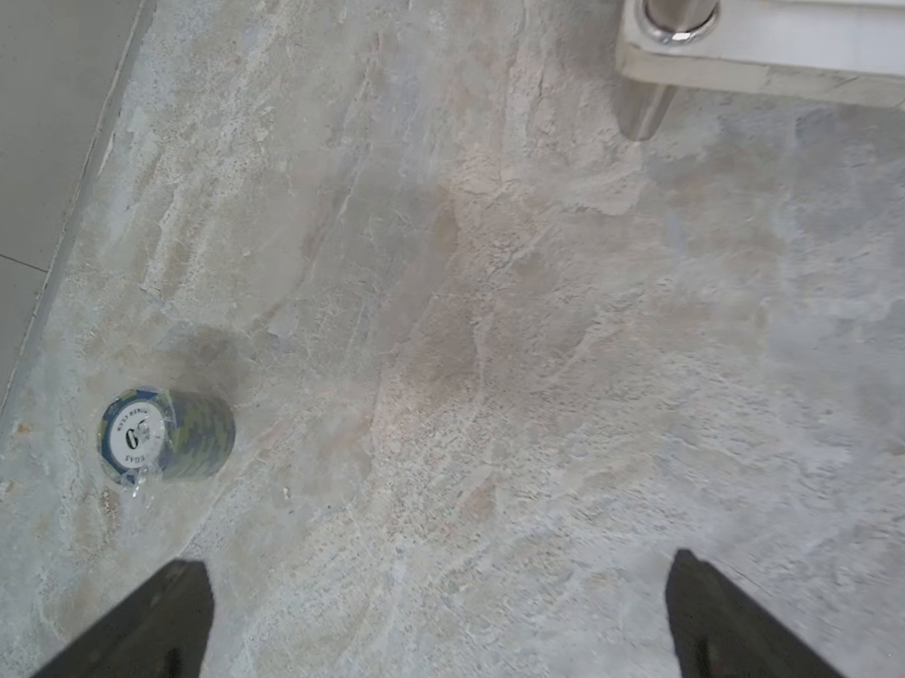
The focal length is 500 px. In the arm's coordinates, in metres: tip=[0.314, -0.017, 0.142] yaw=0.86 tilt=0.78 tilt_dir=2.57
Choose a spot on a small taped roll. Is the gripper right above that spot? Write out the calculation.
Small taped roll: pixel (170, 432)
Going straight down, the gripper lands at: (485, 508)
Gap right in the picture ≈ -0.127 m
Gap up in the picture ≈ 0.032 m
Picture right, in the arm's axes = (cos(yaw), sin(yaw)) = (cos(0.86), sin(0.86)) = (0.652, 0.758)
Picture up, in the arm's axes = (-sin(yaw), cos(yaw)) = (-0.758, 0.652)
Move = gap right * picture right + gap up * picture up = -0.127 * (0.652, 0.758) + 0.032 * (-0.758, 0.652) = (-0.107, -0.075) m
Goal = tip + move = (0.314, -0.017) + (-0.107, -0.075) = (0.207, -0.092) m
Distance to move = sqrt((-0.107)^2 + (-0.075)^2) = 0.131 m
Lined up (within 0.02 m)? 0.131 >= 0.02, so no
